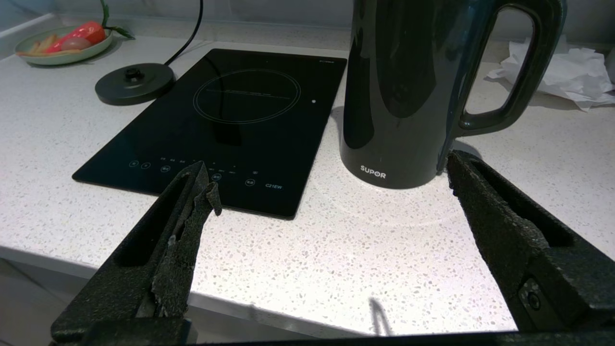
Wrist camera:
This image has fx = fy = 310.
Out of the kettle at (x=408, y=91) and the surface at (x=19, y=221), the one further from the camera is the surface at (x=19, y=221).
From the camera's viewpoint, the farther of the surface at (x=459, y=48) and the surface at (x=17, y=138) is the surface at (x=17, y=138).
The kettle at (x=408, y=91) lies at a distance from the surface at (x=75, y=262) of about thirty-eight centimetres.
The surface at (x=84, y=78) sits sixty-two centimetres from the camera.
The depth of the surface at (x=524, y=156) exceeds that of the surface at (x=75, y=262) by eleven centimetres.
